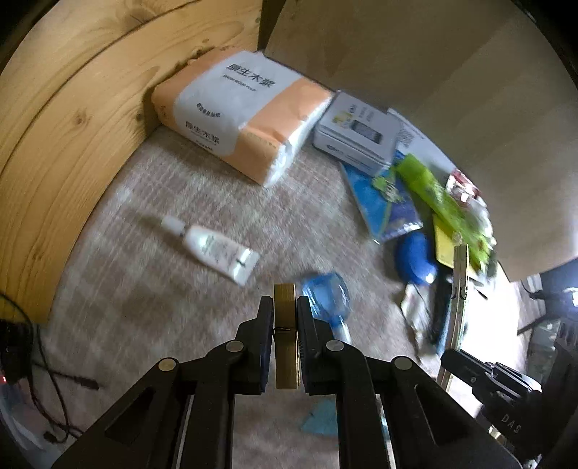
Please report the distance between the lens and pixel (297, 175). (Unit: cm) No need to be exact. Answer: 14 centimeters.
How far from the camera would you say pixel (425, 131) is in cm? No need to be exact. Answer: 18 centimeters.
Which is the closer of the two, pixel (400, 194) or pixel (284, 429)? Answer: Pixel (284, 429).
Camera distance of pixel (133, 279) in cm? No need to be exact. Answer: 10 centimeters.
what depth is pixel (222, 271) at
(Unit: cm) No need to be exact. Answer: 12 centimeters.
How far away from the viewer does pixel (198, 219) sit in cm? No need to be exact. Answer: 12 centimeters.
